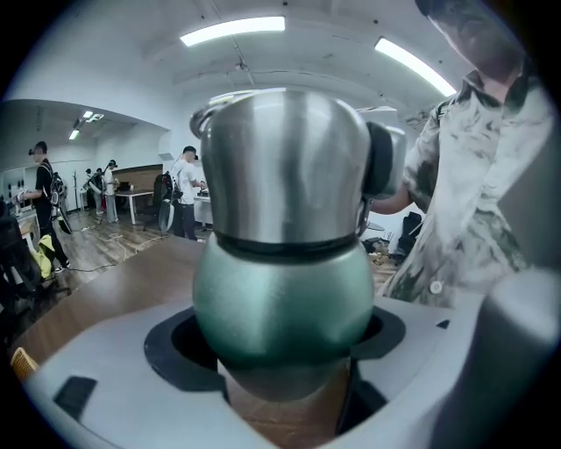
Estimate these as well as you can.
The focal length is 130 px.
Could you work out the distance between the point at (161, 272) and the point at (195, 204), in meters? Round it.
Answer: 2.93 m.
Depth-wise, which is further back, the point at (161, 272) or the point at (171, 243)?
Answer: The point at (171, 243).
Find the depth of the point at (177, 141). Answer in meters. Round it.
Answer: 2.22 m.
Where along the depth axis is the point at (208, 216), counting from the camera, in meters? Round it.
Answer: 2.90 m.
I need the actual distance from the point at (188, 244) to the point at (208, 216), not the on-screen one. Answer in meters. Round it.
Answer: 2.65 m.
